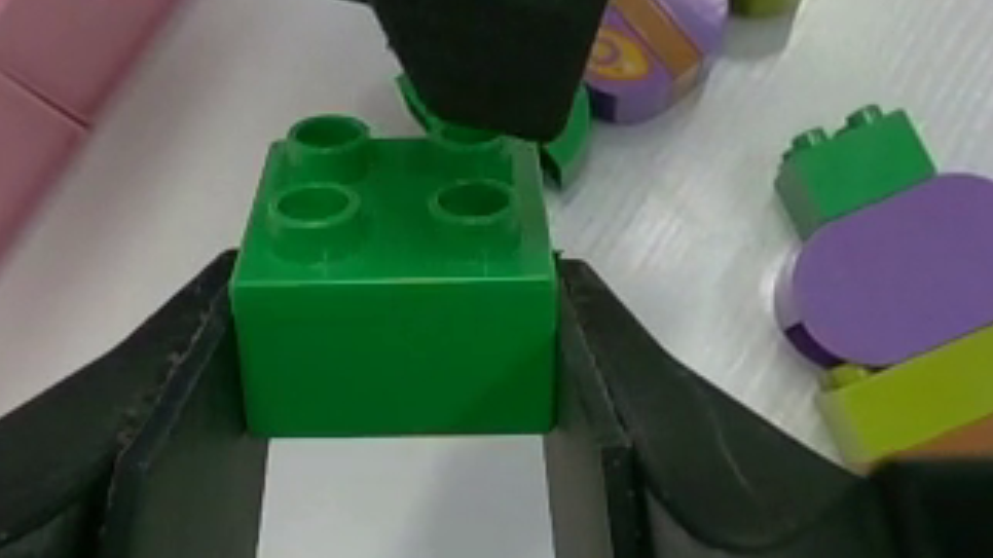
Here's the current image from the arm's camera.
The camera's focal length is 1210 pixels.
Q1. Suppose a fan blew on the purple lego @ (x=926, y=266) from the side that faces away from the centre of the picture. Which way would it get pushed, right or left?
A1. Left.

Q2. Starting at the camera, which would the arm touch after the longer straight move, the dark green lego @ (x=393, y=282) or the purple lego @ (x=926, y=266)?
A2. The purple lego.

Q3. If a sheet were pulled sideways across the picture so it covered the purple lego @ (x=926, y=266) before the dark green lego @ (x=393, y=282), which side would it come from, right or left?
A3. Right.

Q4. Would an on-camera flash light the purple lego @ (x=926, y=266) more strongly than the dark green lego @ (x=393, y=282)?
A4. No.

